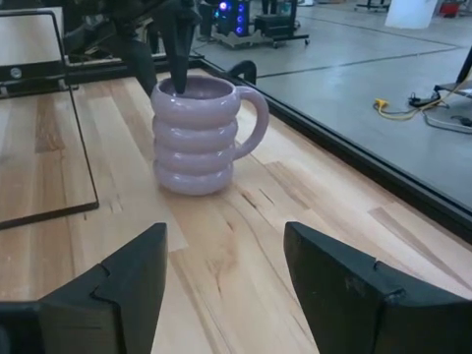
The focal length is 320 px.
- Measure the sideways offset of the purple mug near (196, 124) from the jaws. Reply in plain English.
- For the purple mug near (196, 124): 1.0 centimetres to the left.
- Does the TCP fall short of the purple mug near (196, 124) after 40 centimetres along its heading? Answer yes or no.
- no
